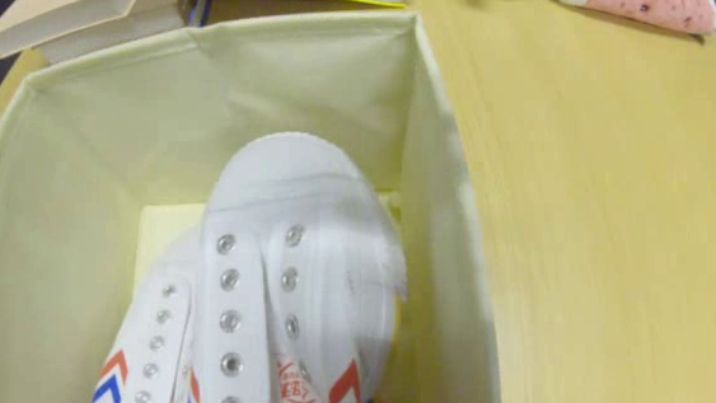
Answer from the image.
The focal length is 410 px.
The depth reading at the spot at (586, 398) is 6 inches.
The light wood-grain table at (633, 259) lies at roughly 7 inches from the camera.
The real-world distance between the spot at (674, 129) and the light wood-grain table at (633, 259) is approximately 5 inches.
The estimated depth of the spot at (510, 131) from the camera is 9 inches.
